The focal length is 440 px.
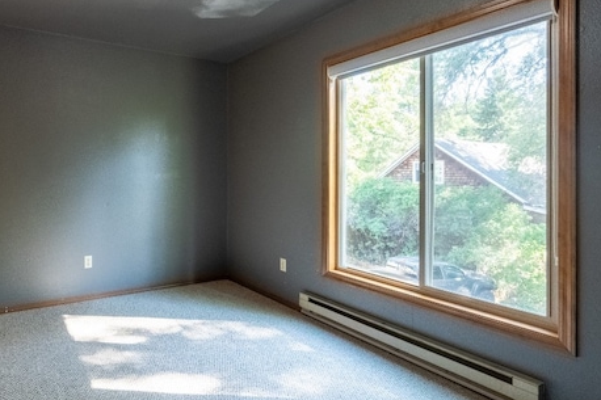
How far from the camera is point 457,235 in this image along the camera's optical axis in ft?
8.47

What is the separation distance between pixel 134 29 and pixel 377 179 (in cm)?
234

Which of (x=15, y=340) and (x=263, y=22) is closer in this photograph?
(x=15, y=340)

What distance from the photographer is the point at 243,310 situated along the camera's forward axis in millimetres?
3691

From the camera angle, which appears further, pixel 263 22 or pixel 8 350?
pixel 263 22

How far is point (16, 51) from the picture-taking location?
3.43m

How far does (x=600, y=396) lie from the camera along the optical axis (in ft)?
6.42

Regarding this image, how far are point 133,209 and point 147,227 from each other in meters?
0.23

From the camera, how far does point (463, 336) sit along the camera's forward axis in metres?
2.48

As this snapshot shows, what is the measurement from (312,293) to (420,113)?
5.43ft

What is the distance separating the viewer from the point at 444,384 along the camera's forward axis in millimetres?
2453

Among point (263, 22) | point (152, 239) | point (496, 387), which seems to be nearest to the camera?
point (496, 387)

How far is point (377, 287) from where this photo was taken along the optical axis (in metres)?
2.98

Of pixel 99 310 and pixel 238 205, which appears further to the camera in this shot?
pixel 238 205

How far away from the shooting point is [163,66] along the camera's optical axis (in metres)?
4.21

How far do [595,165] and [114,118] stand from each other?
3655 mm

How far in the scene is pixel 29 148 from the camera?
3.54m

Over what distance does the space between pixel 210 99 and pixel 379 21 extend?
224cm

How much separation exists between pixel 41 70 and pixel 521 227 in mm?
3762

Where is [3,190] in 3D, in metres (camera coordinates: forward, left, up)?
(3.44, 2.42, 0.08)

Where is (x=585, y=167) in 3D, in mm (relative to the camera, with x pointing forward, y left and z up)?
(1957, -1243, 146)

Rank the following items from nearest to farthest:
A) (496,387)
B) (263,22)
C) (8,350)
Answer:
1. (496,387)
2. (8,350)
3. (263,22)

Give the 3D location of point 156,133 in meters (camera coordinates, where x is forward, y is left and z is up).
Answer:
(4.20, 1.42, 0.66)
